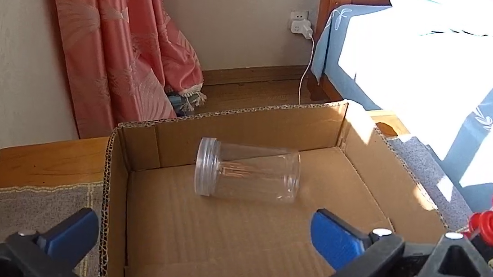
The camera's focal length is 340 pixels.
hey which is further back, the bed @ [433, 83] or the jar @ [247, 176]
The bed

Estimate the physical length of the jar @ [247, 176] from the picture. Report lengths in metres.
Around 0.100 metres

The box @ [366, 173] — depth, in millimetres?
Around 321 millimetres

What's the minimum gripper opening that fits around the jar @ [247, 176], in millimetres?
Around 52 millimetres

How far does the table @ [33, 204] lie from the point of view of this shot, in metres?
Around 0.312 metres

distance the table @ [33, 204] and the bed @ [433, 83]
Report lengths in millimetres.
Around 918 millimetres

